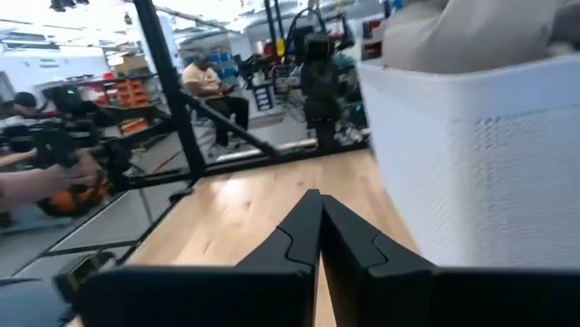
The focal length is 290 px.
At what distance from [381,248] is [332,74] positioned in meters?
0.55

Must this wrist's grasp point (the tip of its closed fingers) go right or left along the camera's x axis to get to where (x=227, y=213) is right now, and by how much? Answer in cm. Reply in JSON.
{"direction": "left", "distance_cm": 13.2}

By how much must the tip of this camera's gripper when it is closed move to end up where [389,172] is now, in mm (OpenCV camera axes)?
(141, -7, 340)

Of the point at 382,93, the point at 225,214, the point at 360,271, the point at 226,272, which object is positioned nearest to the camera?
the point at 226,272

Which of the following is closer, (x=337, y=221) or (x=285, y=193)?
(x=337, y=221)

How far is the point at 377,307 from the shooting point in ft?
0.18

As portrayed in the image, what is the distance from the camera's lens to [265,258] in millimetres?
61

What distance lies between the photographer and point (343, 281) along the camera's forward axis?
0.248 ft

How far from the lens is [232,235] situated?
484 mm

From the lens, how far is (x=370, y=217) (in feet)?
1.49

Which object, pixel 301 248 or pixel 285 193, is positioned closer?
pixel 301 248

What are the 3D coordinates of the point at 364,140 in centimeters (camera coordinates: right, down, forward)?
(19.0, -6.2, 74.7)

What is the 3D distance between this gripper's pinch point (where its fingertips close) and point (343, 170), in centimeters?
55.0

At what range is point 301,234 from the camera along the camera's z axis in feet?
0.24

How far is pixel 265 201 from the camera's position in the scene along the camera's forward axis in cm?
58.3

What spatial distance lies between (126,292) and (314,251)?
1.54 inches

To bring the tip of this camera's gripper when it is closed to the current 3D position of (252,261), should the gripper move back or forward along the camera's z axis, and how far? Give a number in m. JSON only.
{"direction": "back", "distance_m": 0.049}

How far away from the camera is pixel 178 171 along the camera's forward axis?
833 millimetres

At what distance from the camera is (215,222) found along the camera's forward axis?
1.763ft

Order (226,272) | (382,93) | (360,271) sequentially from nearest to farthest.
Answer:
(226,272)
(360,271)
(382,93)

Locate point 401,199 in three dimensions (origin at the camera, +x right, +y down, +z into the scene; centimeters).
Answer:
(15.9, 4.9, 41.5)

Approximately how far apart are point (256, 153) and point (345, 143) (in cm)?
24.6

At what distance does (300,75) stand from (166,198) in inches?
16.90

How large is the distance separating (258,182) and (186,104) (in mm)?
281

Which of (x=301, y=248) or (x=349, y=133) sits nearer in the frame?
(x=301, y=248)

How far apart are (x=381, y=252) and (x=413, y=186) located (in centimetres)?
29.4

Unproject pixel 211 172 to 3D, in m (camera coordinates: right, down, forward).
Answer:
(-0.213, 0.020, 0.793)
